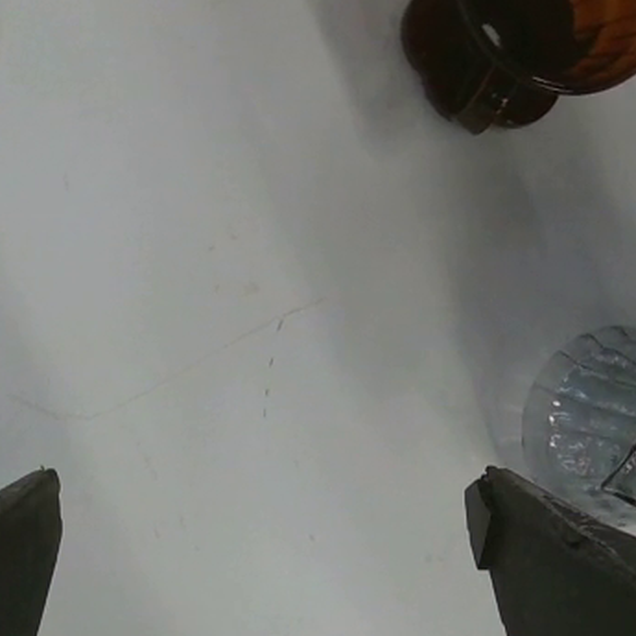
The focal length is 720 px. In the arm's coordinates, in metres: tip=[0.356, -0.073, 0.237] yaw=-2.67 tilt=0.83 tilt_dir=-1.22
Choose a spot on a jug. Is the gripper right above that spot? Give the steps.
Jug: pixel (616, 402)
Spot straight below the gripper: (215, 410)
Error right in the picture ≈ 0.202 m
Error up in the picture ≈ 0.004 m
Picture right, in the arm's axes = (cos(yaw), sin(yaw)) = (cos(-2.67), sin(-2.67)) = (-0.891, -0.454)
Picture up, in the arm's axes = (-sin(yaw), cos(yaw)) = (0.454, -0.891)
Move = error right × picture right + error up × picture up = 0.202 × (-0.891, -0.454) + 0.004 × (0.454, -0.891) = (-0.178, -0.095) m
New position = tip + move = (0.356, -0.073) + (-0.178, -0.095) = (0.178, -0.168) m
Distance to move = √((-0.178)² + (-0.095)²) = 0.202 m
Lined up (within 0.02 m)? 0.202 ≥ 0.02, so no
